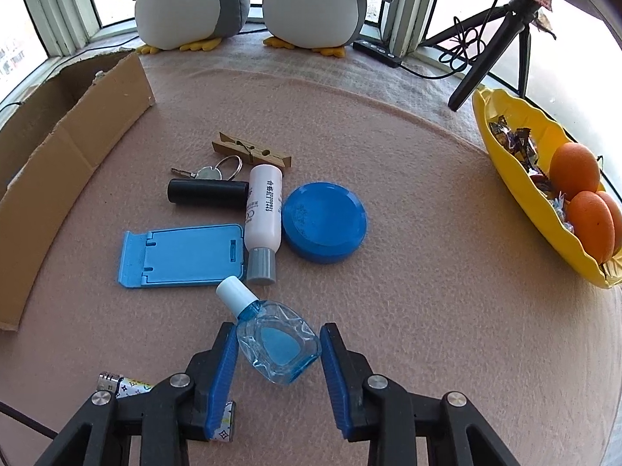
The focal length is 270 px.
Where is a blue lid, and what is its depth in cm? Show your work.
Position in the image: (324, 218)
Edge pixels: (282, 222), (366, 222)
Apparent size = 366 - 282 = 84 px
True size ≈ 4.8 cm
Distance = focal length × true size / apparent size = 270 × 4.8 / 84 = 15.4 cm
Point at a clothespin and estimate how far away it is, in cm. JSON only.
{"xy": [249, 151], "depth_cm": 17.1}
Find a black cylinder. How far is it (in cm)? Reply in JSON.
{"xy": [193, 193], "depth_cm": 15.7}
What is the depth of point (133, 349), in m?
0.134
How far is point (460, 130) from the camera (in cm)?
20.8
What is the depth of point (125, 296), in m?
0.146
